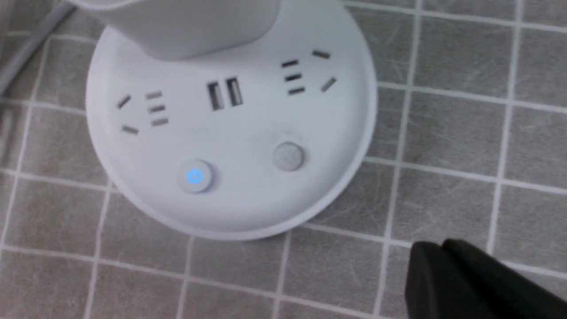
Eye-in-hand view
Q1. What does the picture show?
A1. A round white device base with two buttons and some slots sits on a grey tiled surface, with a dark object at the lower right edge.

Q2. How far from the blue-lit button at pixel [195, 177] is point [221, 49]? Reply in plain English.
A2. Roughly 5.7 centimetres.

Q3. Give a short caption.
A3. A round white device with two buttons on grey tiles.

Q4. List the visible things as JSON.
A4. ["round white device base", "blue-lit button", "grey button", "slots", "grey tiled surface", "dark object at the lower right edge", "grey rod-like object at the upper left"]

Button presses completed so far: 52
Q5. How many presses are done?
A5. 52 presses

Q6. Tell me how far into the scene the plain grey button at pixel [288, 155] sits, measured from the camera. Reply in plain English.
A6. Around 17.2 centimetres.

